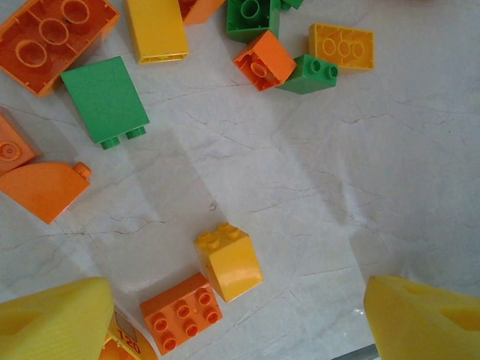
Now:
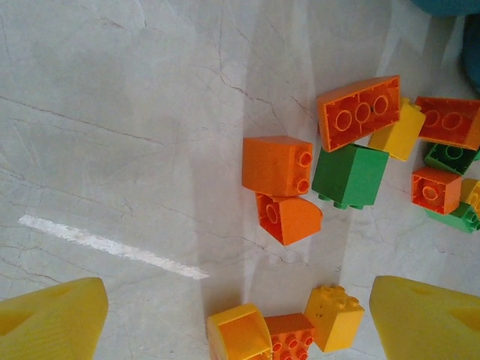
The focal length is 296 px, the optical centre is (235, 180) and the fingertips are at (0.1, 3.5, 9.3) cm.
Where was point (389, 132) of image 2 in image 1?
[132, 33]
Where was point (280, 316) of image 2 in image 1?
[172, 288]
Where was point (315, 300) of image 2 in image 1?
[199, 252]
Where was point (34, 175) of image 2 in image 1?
out of view
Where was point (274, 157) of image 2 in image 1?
out of view
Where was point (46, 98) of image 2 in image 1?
out of view
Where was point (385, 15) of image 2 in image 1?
out of view
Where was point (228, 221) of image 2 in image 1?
[5, 230]
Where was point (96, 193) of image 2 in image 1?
out of view
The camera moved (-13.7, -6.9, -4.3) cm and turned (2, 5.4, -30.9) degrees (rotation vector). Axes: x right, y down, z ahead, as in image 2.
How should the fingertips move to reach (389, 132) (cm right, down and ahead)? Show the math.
Match in image 1: (132, 33)
Lens distortion: small
Corrected for the turn = (132, 33) rotated by (-2, -5.4, 30.9) degrees = (193, 3)
Disparity in x = 193 − 389 = -196 px
Pixels from centre = 193 − 235 = -42 px
Depth = (focal length × move right − pixels from centre × move ahead) / disparity = (296 × (-13.7) − (-42) × (-4.3)) / (-196) = (-4055.2 − 180.6) / (-196) = -4235.8 / (-196) = 21.6 cm
Right of the camera ≈ 11.4 cm
Down from the camera ≈ -3.6 cm
Offset = (right, down, depth) − fingertips = (11.4, -3.6, 21.6) − (0.1, 3.5, 9.3) = (11.3, -7.1, 12.3) cm
Would closing now pinch that exact spot? no
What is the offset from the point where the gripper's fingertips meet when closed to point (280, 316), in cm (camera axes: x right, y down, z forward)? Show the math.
Match in image 1: (172, 288)
Lens distortion: small
Corrected for the turn = (172, 288) rotated by (-2, -5.4, 30.9) degrees = (91, 246)
Disparity in x = 91 − 280 = -189 px
Pixels from centre = 91 − 235 = -144 px
Depth = (focal length × move right − pixels from centre × move ahead) / disparity = (296 × (-13.7) − (-144) × (-4.3)) / (-189) = (-4055.2 − 619.2) / (-189) = -4674.4 / (-189) = 24.7 cm
Right of the camera = (x − centre x) × depth / focal length = (280 − 235) × 24.7 / 296 = 3.8 cm
Down from the camera = (y − centre y) × depth / focal length = (316 − 180) × 24.7 / 296 = 11.3 cm
Offset = (right, down, depth) − fingertips = (3.8, 11.3, 24.7) − (0.1, 3.5, 9.3) = (3.7, 7.8, 15.4) cm
Would closing now pinch that exact spot? no
